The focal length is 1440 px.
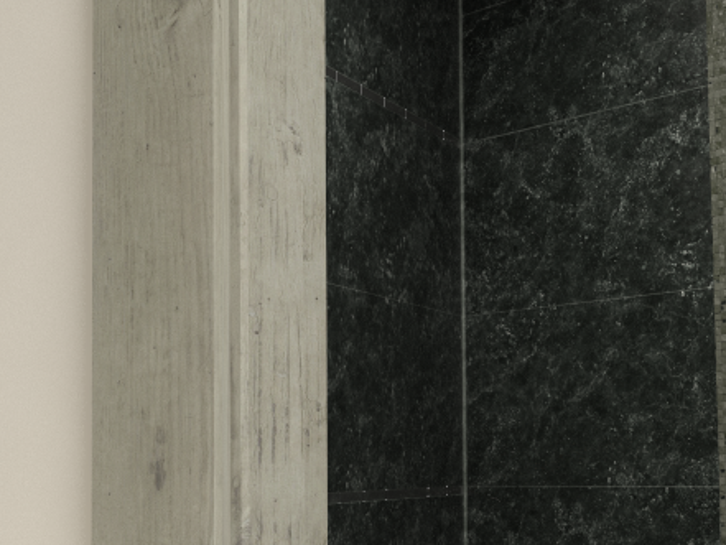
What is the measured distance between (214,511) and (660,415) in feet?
9.42

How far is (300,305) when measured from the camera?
4.46ft

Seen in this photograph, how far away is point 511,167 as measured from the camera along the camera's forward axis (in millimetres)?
4558

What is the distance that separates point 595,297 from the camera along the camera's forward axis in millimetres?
4221

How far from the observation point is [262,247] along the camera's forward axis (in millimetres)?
1323

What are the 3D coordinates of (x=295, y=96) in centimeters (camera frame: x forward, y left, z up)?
(138, 6, 16)

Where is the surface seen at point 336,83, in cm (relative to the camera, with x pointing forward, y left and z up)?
(395, 6, 50)

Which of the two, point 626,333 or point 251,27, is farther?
point 626,333

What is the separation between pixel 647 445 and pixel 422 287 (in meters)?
0.86

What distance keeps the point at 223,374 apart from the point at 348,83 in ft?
9.15

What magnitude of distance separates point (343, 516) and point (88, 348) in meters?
2.49

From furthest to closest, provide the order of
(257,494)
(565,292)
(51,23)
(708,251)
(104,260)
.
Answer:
(565,292) → (708,251) → (51,23) → (104,260) → (257,494)

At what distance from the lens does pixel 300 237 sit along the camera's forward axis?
137cm

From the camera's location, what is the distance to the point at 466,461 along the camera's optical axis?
4.61 m

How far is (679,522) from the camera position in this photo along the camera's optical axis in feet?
12.8

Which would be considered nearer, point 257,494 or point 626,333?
point 257,494

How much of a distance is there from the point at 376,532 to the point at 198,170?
2793 mm

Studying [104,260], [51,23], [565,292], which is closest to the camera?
[104,260]

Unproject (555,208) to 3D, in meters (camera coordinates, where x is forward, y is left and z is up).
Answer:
(4.39, -0.59, 0.20)

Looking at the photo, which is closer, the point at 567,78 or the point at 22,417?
the point at 22,417

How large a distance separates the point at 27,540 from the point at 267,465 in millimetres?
282

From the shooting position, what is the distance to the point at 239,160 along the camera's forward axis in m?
1.32

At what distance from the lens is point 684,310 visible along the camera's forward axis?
3.95m
